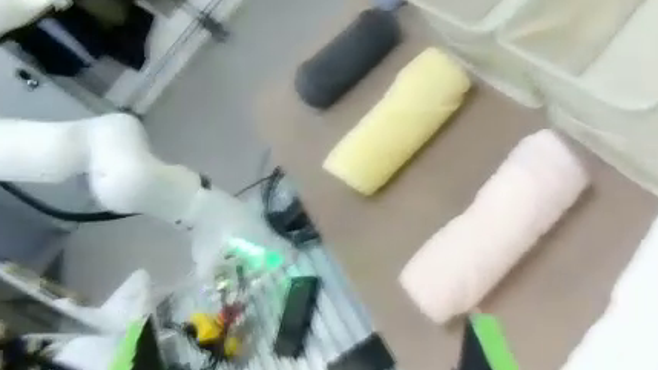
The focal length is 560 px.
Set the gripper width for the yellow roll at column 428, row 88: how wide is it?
approximately 81 millimetres
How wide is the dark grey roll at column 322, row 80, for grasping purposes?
approximately 77 millimetres
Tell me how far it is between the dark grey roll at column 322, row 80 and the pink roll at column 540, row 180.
approximately 483 millimetres
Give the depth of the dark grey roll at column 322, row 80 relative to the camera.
approximately 919 millimetres
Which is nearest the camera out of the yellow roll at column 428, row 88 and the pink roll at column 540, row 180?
the pink roll
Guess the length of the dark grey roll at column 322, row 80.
approximately 204 millimetres
